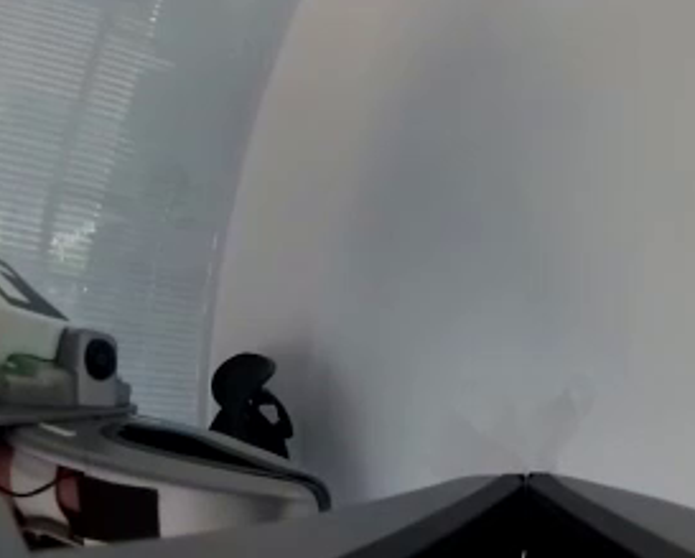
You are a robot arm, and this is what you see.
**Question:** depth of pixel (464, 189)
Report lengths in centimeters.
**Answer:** 57.6 centimeters

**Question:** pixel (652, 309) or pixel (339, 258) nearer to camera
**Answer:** pixel (652, 309)

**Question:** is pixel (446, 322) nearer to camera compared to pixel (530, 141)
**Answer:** no

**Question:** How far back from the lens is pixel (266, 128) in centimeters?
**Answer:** 123.6 centimeters

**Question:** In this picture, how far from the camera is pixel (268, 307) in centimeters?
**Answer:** 126.2 centimeters

